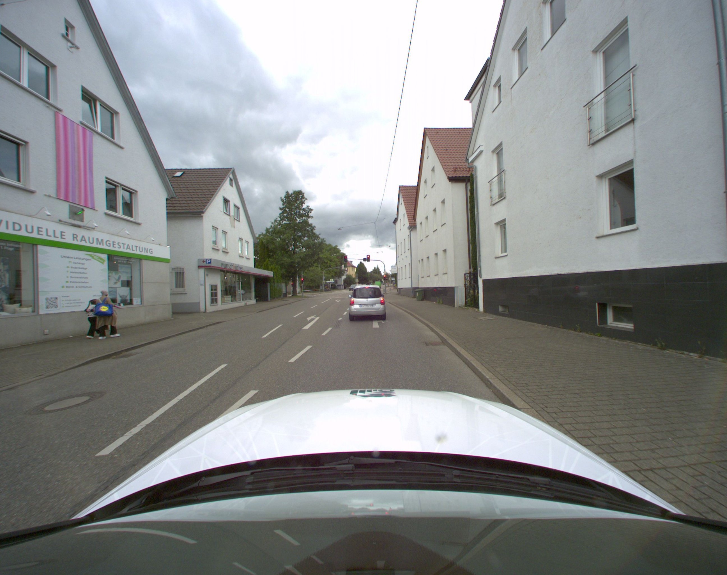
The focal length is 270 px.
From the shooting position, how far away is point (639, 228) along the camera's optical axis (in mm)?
5502

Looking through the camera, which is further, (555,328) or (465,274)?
(465,274)

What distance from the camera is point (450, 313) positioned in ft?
41.7

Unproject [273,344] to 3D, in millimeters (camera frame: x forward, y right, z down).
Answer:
(7444, -2595, 1583)

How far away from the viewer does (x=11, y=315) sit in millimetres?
7876

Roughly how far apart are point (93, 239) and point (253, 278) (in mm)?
16821

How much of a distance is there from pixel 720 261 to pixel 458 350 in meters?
4.32

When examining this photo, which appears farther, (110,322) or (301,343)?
(110,322)

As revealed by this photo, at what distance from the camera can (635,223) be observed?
5557mm

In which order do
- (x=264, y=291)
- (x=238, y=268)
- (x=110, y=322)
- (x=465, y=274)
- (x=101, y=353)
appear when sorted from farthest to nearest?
(x=264, y=291), (x=238, y=268), (x=465, y=274), (x=110, y=322), (x=101, y=353)

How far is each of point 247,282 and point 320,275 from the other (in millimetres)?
38840

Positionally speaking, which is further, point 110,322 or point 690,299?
point 110,322

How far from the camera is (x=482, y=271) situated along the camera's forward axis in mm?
12062

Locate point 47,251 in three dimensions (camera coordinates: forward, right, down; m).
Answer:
(8.83, -10.43, -1.10)

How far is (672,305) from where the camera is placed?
16.2ft

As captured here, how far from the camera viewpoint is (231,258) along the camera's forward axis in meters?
22.3

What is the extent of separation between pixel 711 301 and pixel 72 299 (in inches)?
661

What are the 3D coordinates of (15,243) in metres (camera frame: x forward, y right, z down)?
(9.51, -12.35, -1.46)

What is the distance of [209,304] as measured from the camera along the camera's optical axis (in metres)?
18.6

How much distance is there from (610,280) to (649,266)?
85 cm

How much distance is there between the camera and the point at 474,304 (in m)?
13.5

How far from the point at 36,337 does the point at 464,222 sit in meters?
18.0

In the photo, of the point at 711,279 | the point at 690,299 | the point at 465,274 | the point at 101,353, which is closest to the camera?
the point at 711,279
